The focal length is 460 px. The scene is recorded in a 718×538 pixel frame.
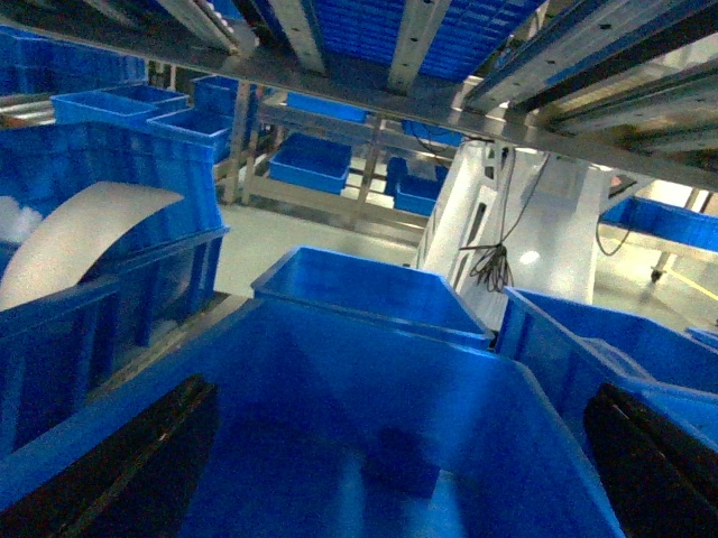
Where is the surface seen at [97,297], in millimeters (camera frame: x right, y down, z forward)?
(-278, 18, 455)

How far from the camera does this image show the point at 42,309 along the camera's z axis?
375 millimetres

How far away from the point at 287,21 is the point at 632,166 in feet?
2.133

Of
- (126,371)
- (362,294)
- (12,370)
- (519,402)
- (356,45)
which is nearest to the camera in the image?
(12,370)

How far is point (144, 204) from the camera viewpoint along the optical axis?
49.6 centimetres

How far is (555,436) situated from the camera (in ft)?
1.184

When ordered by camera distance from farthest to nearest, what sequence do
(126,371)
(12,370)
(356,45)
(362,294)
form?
(362,294) → (356,45) → (126,371) → (12,370)

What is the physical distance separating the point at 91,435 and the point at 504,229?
1.094 meters

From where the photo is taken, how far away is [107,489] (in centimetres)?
6.8

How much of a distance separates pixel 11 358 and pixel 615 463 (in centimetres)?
42.7

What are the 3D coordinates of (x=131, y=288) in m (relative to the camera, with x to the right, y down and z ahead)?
(-0.318, 0.012, 0.597)

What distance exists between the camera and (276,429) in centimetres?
55.1

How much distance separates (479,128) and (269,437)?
0.619 m

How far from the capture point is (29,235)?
1.601ft

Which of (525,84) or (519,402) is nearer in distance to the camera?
(519,402)

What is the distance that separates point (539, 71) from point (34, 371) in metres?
0.596

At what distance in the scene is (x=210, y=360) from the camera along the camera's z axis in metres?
0.404

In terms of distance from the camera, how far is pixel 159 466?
78mm

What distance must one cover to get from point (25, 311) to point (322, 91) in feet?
1.951

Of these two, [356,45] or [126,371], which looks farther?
[356,45]

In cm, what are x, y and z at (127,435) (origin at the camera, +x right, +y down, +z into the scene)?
(-4.3, 2.8, 7.9)

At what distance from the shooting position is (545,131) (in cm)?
81.6

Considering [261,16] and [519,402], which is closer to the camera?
[519,402]
